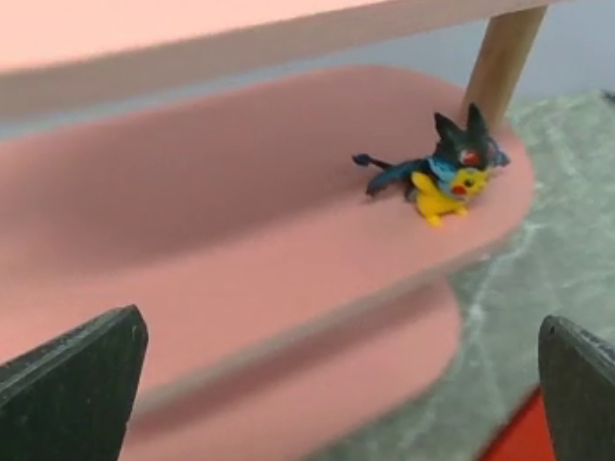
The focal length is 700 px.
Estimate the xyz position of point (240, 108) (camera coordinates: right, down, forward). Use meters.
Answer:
(-0.041, -0.076, 0.442)

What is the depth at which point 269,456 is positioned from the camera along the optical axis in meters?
0.47

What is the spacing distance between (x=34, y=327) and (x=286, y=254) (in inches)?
4.83

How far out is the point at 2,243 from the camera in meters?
0.34

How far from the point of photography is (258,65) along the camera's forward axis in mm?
212

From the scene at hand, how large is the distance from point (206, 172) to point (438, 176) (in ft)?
0.43

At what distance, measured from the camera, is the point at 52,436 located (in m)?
0.11

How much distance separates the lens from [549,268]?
0.66m

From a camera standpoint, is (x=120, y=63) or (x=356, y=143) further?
(x=356, y=143)

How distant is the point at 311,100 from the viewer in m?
0.46

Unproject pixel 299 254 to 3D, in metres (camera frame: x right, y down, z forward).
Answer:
(-0.004, 0.013, 0.365)

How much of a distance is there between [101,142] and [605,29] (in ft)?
2.15

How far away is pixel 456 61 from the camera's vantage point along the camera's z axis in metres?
0.78

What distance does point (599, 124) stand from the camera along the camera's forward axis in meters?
0.84

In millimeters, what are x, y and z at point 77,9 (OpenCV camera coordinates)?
(-61, -59, 193)

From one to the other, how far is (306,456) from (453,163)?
23.7 cm

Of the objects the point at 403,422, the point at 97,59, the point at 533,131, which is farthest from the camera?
the point at 533,131

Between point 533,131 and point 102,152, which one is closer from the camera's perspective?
point 102,152

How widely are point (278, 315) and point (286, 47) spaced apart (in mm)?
157

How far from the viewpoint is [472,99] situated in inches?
17.75

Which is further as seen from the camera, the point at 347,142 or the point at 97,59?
the point at 347,142

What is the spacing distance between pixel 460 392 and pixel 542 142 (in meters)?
0.38

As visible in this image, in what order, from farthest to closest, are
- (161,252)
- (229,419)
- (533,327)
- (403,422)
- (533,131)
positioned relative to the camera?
1. (533,131)
2. (533,327)
3. (403,422)
4. (229,419)
5. (161,252)
